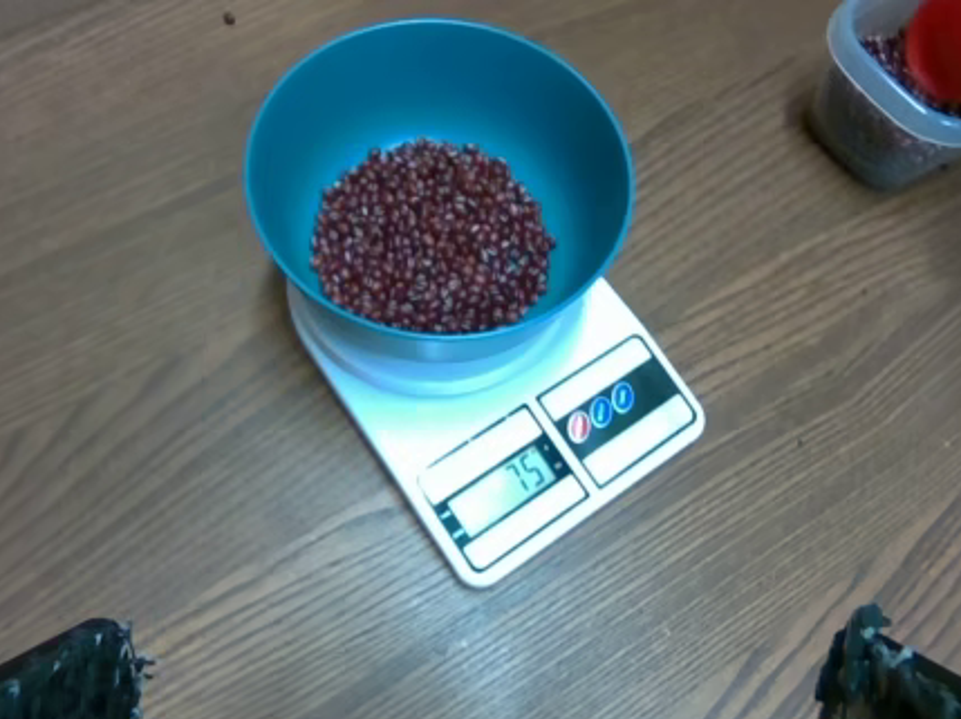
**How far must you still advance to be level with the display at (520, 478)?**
23.0 cm

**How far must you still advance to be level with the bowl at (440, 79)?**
32.3 cm

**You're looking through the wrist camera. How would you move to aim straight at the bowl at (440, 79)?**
Left: 2.6 cm; up: 5.9 cm

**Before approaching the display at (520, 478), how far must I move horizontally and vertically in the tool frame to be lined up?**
Right: 1.4 cm; down: 11.5 cm

